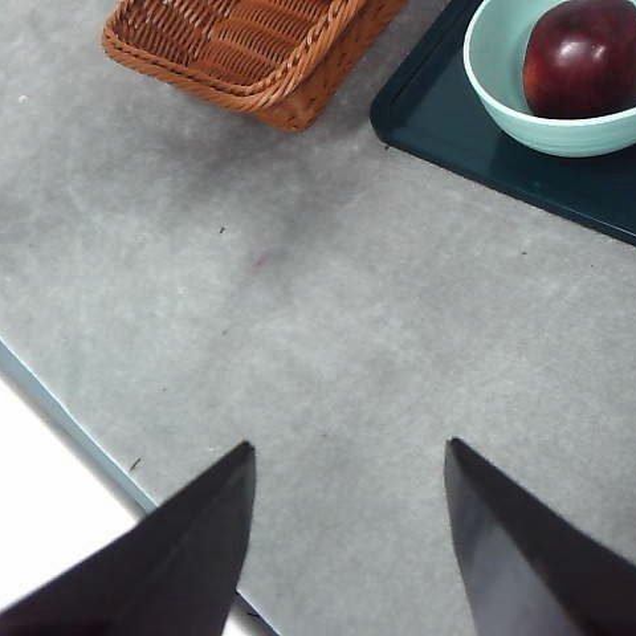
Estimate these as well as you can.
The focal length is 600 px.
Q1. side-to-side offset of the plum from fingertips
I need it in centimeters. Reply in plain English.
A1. The side-to-side move that centers the gripper on the plum is 11.4 centimetres right.

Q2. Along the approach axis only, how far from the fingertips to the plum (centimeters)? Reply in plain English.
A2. The fingertips would come level with the plum after a forward move of 21.2 centimetres.

